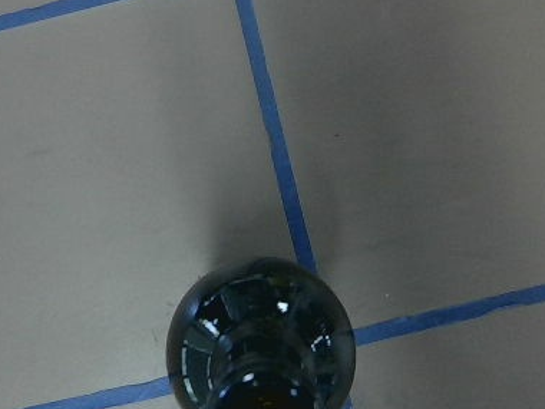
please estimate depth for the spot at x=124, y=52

Estimated at 16.0 inches.

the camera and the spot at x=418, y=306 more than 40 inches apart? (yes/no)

no

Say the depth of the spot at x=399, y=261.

16.0 inches from the camera.

